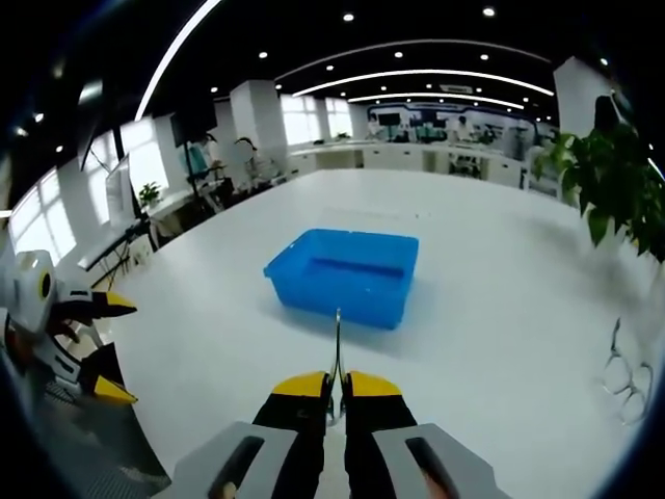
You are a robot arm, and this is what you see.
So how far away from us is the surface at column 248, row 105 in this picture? The surface at column 248, row 105 lies at roughly 3.007 m from the camera.
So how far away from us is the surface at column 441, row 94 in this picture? The surface at column 441, row 94 lies at roughly 3.785 m from the camera.
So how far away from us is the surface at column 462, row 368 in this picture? The surface at column 462, row 368 lies at roughly 0.166 m from the camera.
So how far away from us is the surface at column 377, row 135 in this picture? The surface at column 377, row 135 lies at roughly 4.934 m from the camera.
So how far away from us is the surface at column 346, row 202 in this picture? The surface at column 346, row 202 lies at roughly 0.589 m from the camera.
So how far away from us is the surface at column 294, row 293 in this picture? The surface at column 294, row 293 lies at roughly 0.253 m from the camera.
